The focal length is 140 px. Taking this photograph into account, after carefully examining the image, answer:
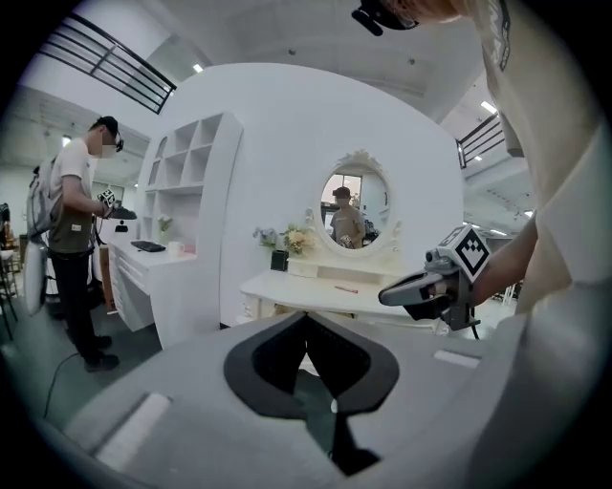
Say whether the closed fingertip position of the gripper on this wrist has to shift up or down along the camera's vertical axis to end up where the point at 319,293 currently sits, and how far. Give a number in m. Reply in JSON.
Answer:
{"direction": "down", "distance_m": 0.181}

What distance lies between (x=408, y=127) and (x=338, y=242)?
114.5 cm

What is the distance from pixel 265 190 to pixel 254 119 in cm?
75.9

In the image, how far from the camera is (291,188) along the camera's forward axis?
3.300 ft

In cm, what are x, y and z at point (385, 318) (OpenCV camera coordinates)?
(33.0, 32.0, 51.4)

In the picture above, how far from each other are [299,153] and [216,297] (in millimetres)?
1386

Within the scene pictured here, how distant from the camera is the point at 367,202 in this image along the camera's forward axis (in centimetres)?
96.4

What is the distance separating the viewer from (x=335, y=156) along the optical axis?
3.096ft

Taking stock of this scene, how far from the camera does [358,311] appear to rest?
528 mm

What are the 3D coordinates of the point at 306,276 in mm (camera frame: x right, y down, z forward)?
(2, 207, 842)

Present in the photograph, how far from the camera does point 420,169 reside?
0.86 meters

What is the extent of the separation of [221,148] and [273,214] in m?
0.69

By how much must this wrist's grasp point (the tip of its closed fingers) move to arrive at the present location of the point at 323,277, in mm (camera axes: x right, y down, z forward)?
(100, 167, 758)

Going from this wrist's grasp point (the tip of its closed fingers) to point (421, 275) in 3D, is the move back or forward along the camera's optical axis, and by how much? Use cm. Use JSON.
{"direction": "forward", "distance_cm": 10.5}

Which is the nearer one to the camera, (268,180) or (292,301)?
(292,301)

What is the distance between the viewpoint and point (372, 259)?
91.0 centimetres

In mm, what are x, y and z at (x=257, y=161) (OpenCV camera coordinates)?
(-393, -651, 1056)

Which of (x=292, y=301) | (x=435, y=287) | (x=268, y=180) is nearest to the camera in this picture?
(x=435, y=287)

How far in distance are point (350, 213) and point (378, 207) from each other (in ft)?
0.69

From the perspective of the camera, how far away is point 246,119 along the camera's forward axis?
1078mm

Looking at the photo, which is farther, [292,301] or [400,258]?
[400,258]

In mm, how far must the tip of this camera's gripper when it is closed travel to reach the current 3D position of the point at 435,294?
209

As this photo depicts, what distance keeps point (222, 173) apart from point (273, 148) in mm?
458

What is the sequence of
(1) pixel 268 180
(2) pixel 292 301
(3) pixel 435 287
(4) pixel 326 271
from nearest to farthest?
(3) pixel 435 287 → (2) pixel 292 301 → (4) pixel 326 271 → (1) pixel 268 180

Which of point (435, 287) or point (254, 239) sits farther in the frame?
point (254, 239)

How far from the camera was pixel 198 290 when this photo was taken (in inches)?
35.71

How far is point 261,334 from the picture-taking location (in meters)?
0.07
